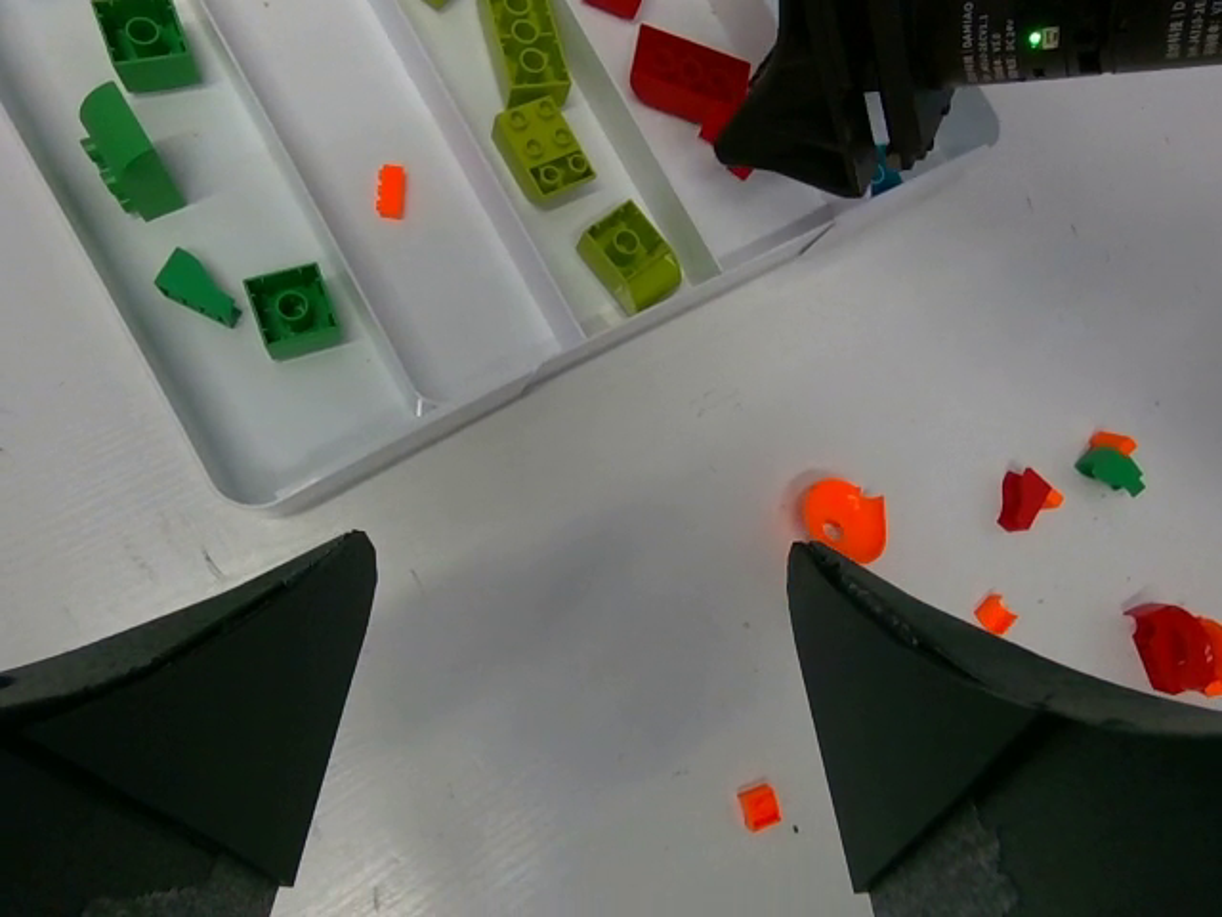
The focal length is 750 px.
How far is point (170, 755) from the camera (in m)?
0.08
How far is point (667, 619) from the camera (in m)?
0.37
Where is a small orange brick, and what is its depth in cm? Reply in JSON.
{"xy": [760, 810], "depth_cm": 35.6}
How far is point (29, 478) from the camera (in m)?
0.31
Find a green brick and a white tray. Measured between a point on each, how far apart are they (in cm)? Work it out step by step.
Green brick: pixel (625, 253), depth ≈ 36.4 cm
White tray: pixel (468, 300), depth ≈ 36.2 cm
Difference in the image plane ≈ 8.0 cm
Depth difference = 36.4 − 36.2 = 0.2 cm
Distance = √(difference in the image plane² + depth difference²) = √(8.0² + 0.2²) = 8.0 cm
